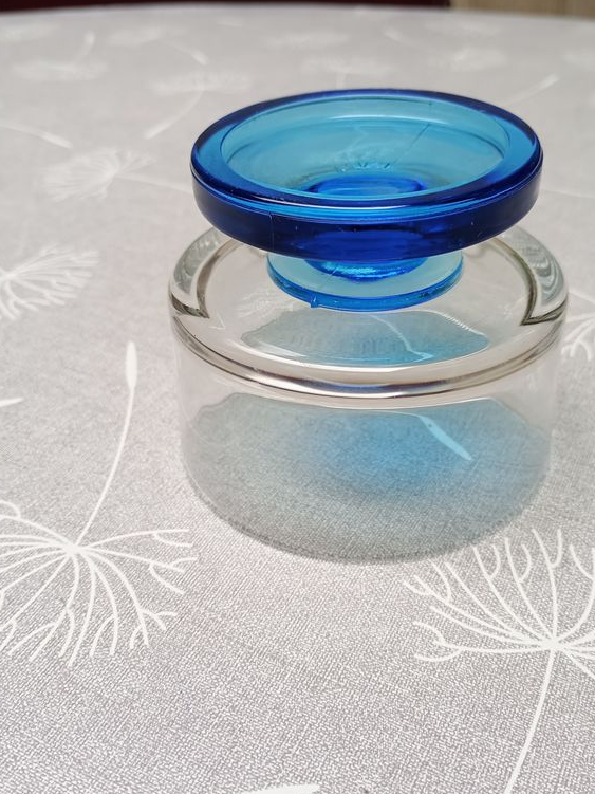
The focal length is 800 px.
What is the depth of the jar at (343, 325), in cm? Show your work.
Opposite edges: (366, 87), (366, 562)
Real size ~ 11.3 cm
Size in pixels = 562 - 87 = 475 px
Distance = focal length * real size / size in pixels = 800 * 11.3 / 475 = 19.0 cm
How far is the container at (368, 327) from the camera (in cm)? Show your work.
Opposite edges: (368, 88), (368, 562)
Real size ~ 11.3 cm
Size in pixels = 562 - 88 = 474 px
Distance = focal length * real size / size in pixels = 800 * 11.3 / 474 = 19.1 cm
